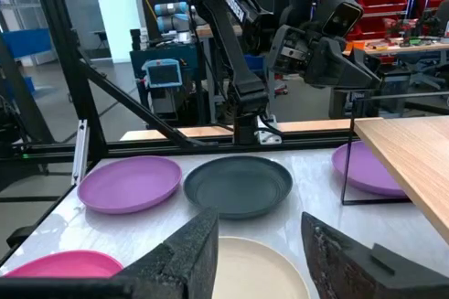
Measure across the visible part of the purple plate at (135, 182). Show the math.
Real span ~ 18.7 cm
Edges: (80, 198), (180, 172)
Apparent span = sqrt((180 - 80)**2 + (198 - 172)**2) = 103 px
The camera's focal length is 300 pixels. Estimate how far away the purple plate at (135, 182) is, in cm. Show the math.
Distance from the camera = focal length * real span / apparent span = 300 * 18.7 / 103 = 54.5 cm
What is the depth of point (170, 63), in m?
2.43
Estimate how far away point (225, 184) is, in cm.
56.4
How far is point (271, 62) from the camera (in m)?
0.38
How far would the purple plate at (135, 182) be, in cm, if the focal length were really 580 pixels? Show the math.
Distance from the camera = focal length * real span / apparent span = 580 * 18.7 / 103 = 105.3 cm
